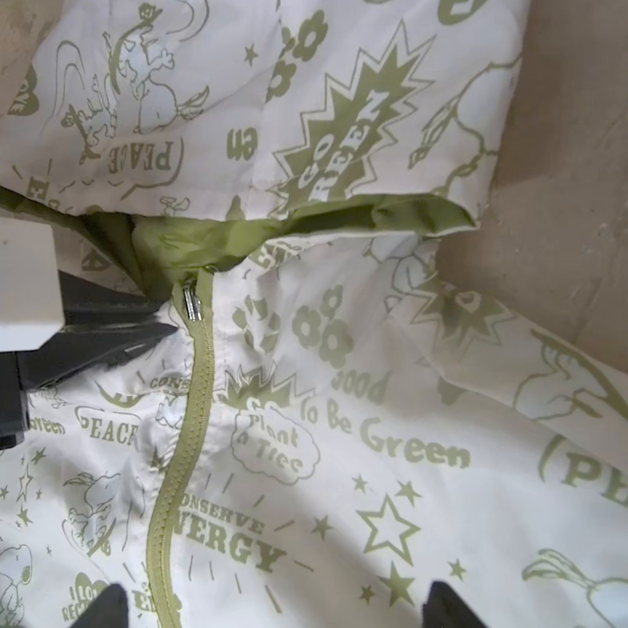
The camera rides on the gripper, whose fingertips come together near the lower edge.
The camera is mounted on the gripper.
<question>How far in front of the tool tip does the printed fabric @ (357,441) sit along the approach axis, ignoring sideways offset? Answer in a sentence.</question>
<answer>Along where the gripper points, the separation between its tips and the printed fabric @ (357,441) is 7.3 cm.</answer>
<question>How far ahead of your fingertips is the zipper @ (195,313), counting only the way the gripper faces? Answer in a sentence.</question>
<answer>The approach-axis offset between the TCP and the zipper @ (195,313) is 14.0 cm.</answer>
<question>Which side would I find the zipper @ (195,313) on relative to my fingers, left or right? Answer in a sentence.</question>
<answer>With respect to the fingers, the zipper @ (195,313) is located on the left.</answer>
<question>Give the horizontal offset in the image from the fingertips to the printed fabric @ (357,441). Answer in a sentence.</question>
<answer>Centering the tool tip on the printed fabric @ (357,441) calls for a sideways translation of 3.2 cm right.</answer>
